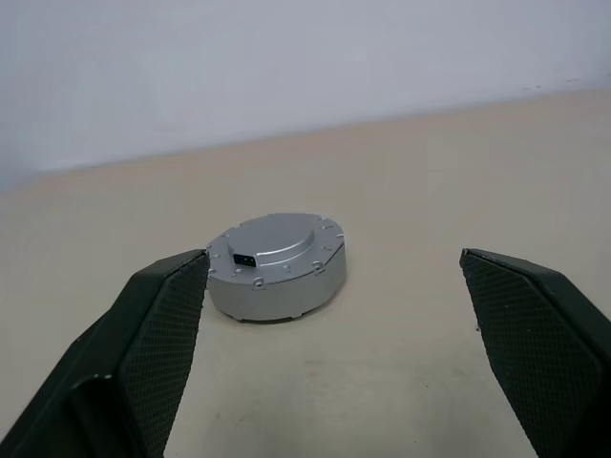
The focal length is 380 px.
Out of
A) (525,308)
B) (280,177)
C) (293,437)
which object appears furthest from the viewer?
(280,177)

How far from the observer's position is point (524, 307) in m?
0.074

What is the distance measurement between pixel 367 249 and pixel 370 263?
0.061 feet

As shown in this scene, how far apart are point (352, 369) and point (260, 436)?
0.051 m

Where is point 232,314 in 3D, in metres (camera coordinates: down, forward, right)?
(0.049, 0.218, -0.042)

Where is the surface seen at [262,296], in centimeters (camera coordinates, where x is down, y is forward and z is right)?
(3.6, 20.5, -2.4)

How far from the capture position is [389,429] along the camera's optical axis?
0.146 m

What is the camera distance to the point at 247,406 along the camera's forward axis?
16.6 cm

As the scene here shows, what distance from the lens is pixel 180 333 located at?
7.7 cm

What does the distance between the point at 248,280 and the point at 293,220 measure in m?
0.057

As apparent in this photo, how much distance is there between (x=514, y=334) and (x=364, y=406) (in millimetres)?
99

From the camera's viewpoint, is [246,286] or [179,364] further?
[246,286]

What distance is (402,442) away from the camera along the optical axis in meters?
0.140

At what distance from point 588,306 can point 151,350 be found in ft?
0.251

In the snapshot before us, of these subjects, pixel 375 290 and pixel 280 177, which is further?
pixel 280 177

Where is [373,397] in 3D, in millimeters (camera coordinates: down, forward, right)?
(72, 161, 29)

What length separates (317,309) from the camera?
220 mm

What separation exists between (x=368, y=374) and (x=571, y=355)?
12.0cm

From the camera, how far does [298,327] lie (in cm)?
20.7

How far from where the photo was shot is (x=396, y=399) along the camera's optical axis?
0.157m

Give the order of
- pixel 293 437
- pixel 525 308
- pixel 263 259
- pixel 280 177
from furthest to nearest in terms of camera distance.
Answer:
1. pixel 280 177
2. pixel 263 259
3. pixel 293 437
4. pixel 525 308

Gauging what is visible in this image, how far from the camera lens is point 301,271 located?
20.5 cm
